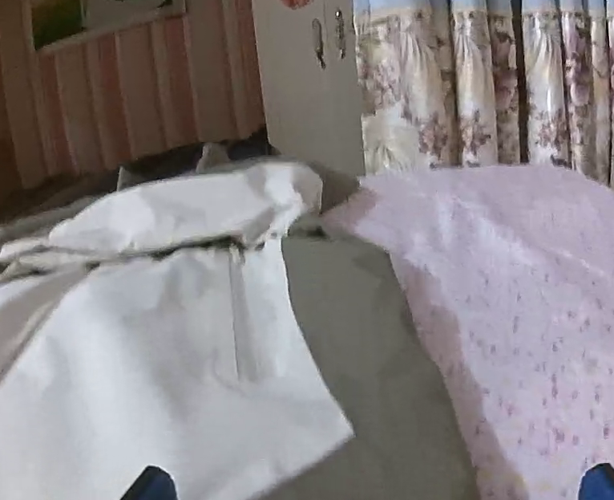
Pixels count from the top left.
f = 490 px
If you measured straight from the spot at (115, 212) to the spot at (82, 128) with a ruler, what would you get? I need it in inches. 133.1 inches
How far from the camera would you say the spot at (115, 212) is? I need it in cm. 46.3 centimetres
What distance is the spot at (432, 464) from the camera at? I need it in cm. 13.8 centimetres
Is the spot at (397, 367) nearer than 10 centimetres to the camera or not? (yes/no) no
